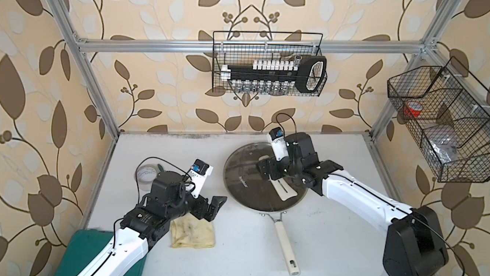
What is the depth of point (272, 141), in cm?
80.1
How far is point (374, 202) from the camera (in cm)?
52.5
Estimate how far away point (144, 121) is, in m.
1.214
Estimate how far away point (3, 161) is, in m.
0.663
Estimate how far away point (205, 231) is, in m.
0.902
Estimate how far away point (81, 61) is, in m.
0.966
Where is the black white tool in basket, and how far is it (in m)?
(264, 75), 0.847 m
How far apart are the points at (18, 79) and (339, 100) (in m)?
1.092
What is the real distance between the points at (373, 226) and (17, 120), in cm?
88.0
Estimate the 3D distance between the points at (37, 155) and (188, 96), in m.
0.567
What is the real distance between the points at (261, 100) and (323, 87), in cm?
30.8
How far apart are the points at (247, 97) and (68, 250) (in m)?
0.838
